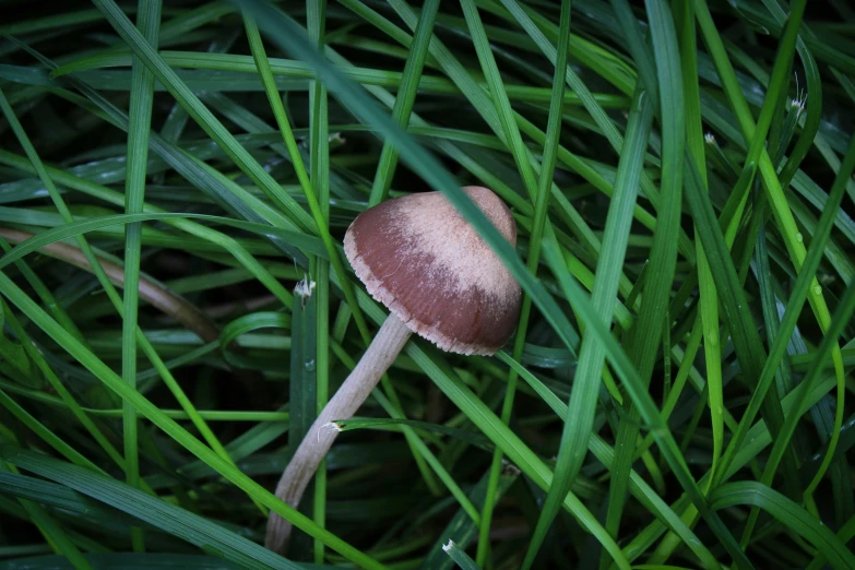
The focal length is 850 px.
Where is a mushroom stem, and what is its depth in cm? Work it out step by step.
Pixel: (330, 414)
Edge pixels: (264, 545), (398, 318)
Span in the image = √((398 − 264)² + (545 − 318)²) = 264 px
Physical span ≈ 4.9 cm
Depth = focal length × physical span ÷ span in the image = 850 × 4.9 ÷ 264 = 15.8 cm
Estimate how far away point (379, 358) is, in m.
0.153
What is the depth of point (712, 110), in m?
0.178
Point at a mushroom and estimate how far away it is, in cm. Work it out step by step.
Pixel: (416, 300)
Edge pixels: (265, 543), (488, 189)
Span in the image = √((488 − 265)² + (543 − 189)²) = 418 px
Physical span ≈ 6.8 cm
Depth = focal length × physical span ÷ span in the image = 850 × 6.8 ÷ 418 = 13.8 cm
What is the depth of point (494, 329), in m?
0.142
